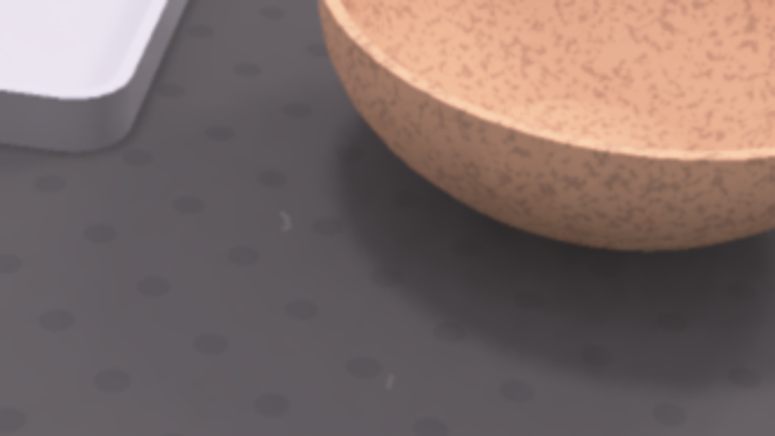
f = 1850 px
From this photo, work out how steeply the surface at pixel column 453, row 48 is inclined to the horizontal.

Approximately 37°

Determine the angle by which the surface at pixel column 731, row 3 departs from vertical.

Approximately 35°

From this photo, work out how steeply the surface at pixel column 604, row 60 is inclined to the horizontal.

Approximately 33°

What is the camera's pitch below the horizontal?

Approximately 34°

